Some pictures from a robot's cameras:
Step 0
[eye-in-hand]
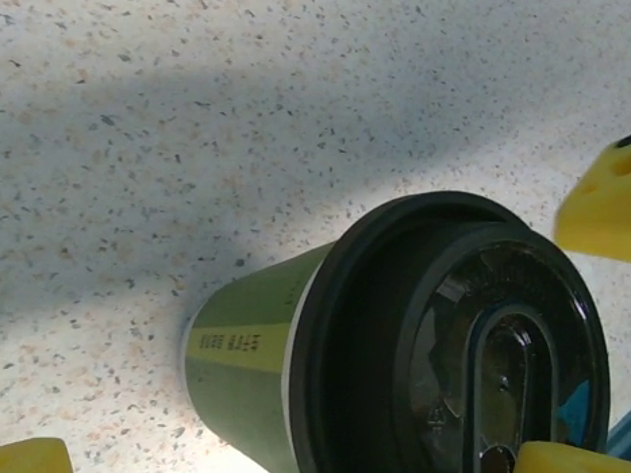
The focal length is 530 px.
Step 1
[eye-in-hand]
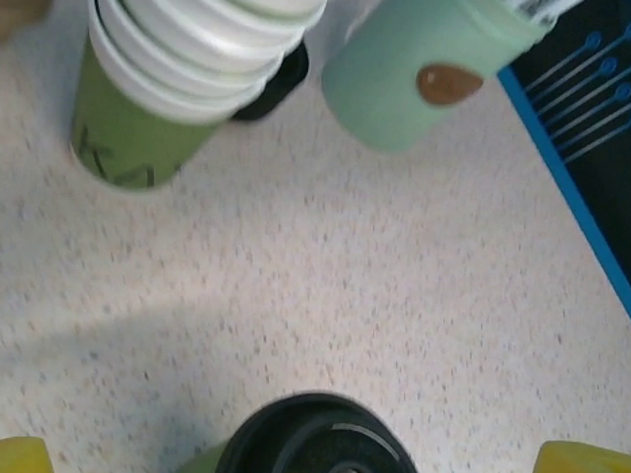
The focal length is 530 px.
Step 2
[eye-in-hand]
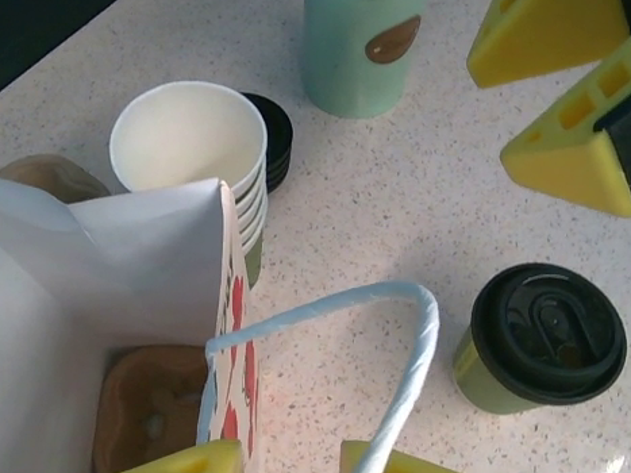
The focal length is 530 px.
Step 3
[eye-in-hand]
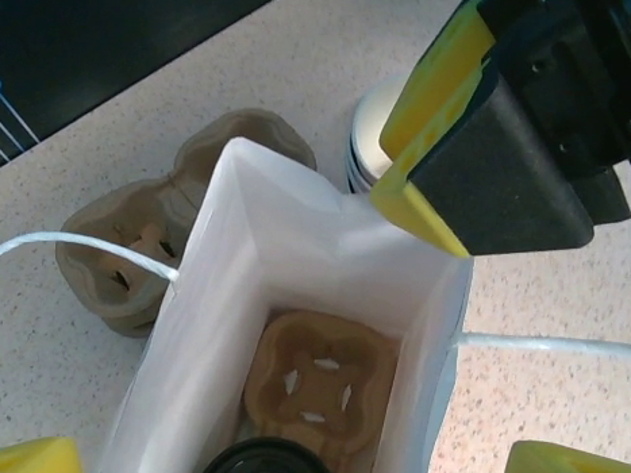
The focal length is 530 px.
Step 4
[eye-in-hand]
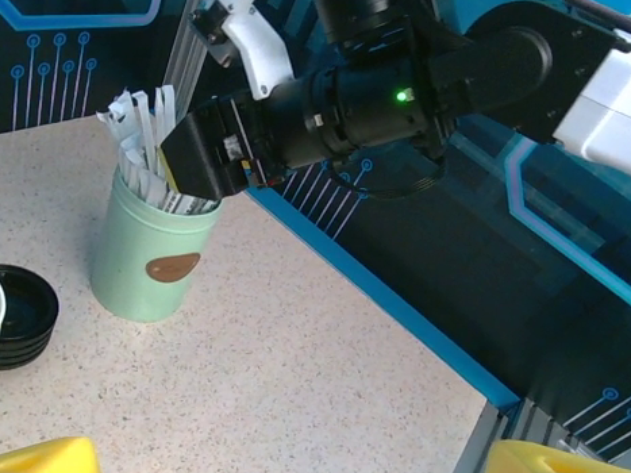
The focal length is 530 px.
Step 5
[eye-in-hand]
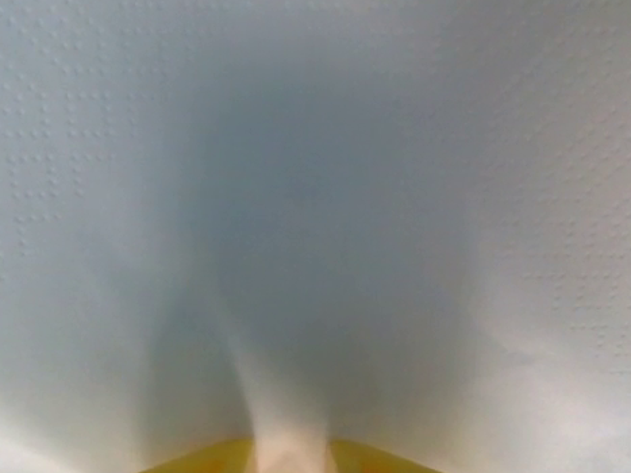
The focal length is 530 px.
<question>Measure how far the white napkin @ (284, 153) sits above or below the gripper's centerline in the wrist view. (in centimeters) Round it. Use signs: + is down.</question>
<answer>-5</answer>
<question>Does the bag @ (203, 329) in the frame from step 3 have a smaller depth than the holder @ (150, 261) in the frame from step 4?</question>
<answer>Yes.</answer>
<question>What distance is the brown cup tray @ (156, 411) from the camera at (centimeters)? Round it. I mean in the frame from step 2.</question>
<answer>39</answer>
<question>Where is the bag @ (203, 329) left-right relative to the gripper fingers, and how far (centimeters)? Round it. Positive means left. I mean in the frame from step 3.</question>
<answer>+4</answer>
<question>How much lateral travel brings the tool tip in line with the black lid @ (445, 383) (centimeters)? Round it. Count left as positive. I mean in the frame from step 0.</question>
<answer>-3</answer>
